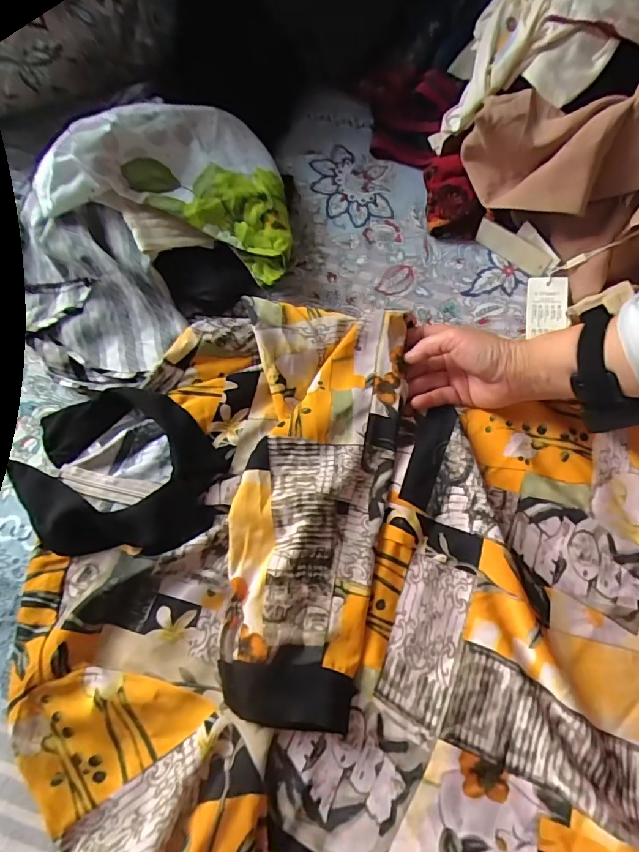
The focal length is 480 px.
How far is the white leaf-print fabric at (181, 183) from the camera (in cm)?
51.2
